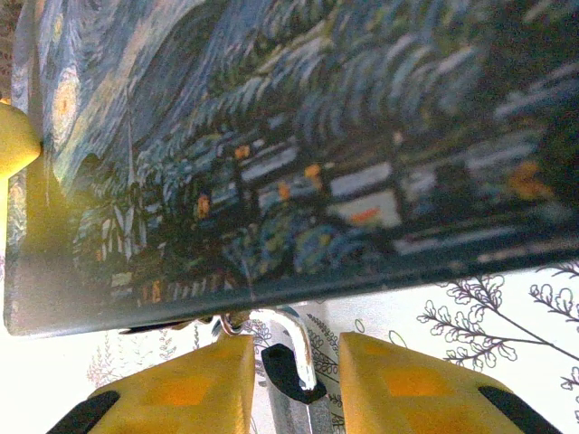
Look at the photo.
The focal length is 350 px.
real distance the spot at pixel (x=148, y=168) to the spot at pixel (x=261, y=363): 4.1 inches
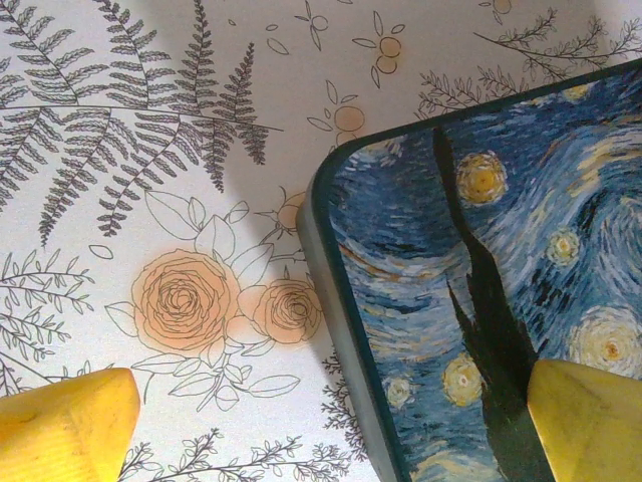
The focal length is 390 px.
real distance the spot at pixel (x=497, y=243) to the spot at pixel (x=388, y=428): 2.0 inches
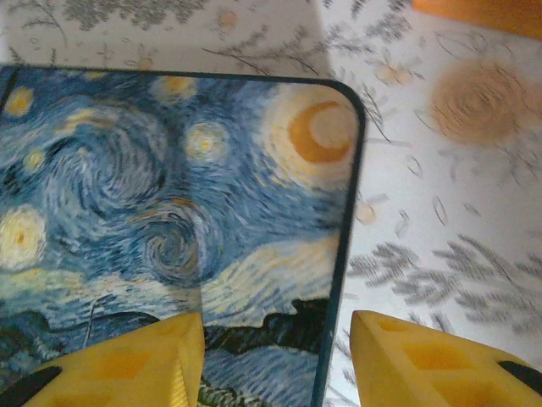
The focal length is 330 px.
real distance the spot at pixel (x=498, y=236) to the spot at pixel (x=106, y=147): 6.6 inches
